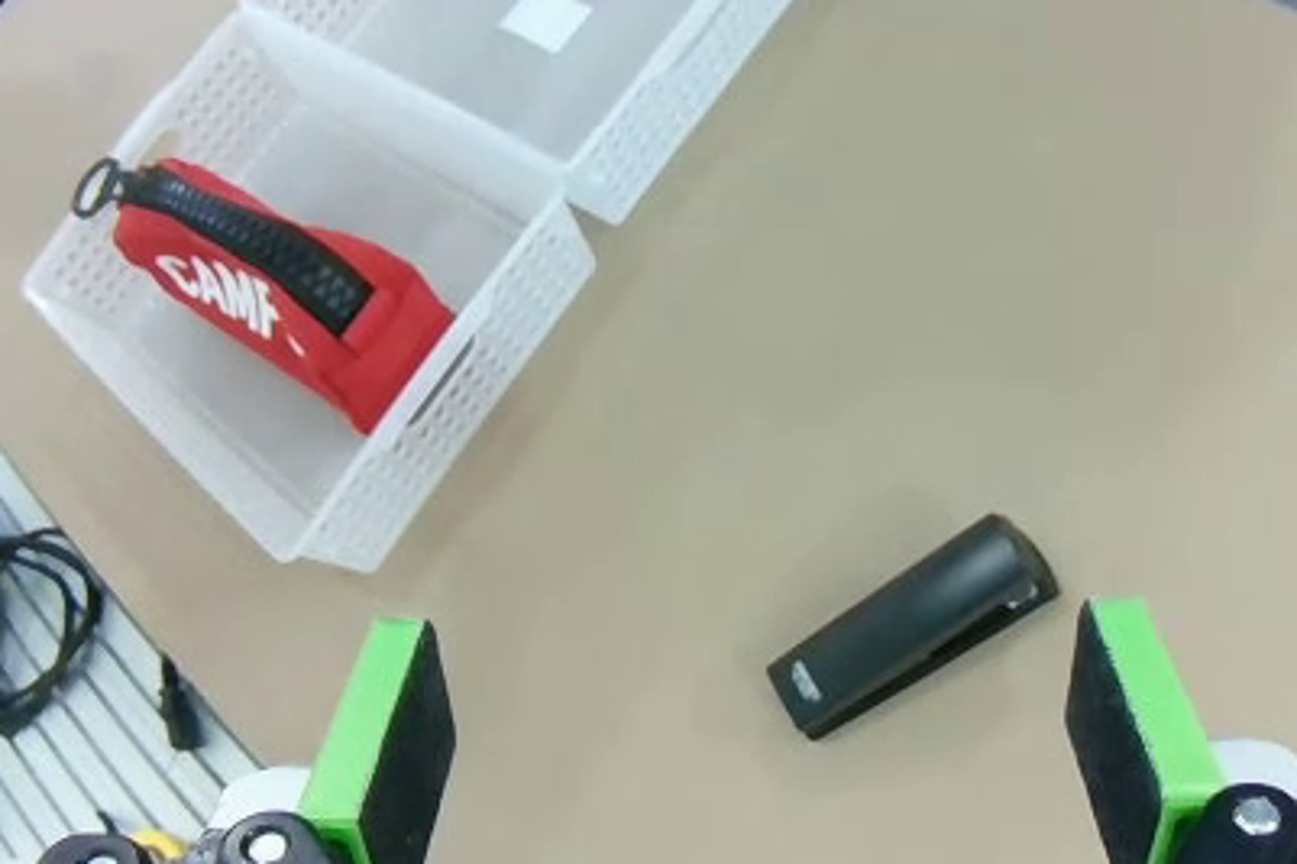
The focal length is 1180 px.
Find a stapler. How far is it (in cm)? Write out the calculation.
Pixel: (910, 626)
Endpoints: (783, 708), (1034, 548)
Apparent size = sqrt((1034 - 783)**2 + (708 - 548)**2) = 298 px
Physical size ~ 11.5 cm
Depth = focal length * physical size / apparent size = 1180 * 11.5 / 298 = 45.5 cm
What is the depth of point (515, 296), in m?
0.54
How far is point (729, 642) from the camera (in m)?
0.49
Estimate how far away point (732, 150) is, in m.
0.60
